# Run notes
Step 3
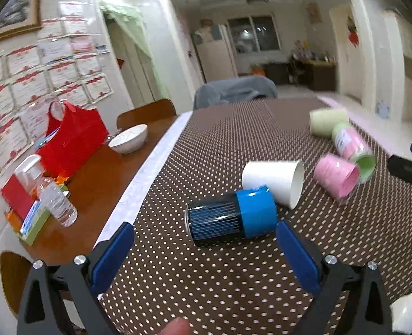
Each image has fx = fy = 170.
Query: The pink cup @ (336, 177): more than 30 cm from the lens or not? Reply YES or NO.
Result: NO.
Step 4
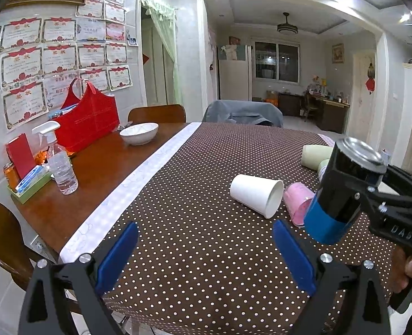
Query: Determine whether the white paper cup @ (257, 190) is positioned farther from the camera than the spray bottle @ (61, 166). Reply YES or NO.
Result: NO.
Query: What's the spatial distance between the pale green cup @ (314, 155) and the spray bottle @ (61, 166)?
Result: 70.8 cm.
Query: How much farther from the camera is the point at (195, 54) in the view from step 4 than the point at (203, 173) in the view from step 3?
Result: 167.9 cm.
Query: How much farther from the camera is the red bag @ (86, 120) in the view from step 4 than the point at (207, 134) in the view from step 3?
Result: 16.3 cm.
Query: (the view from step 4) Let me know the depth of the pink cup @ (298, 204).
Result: 26.8 cm.
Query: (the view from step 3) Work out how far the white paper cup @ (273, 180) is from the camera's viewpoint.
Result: 22.9 cm.
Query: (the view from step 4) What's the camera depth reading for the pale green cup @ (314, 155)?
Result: 41.0 cm.
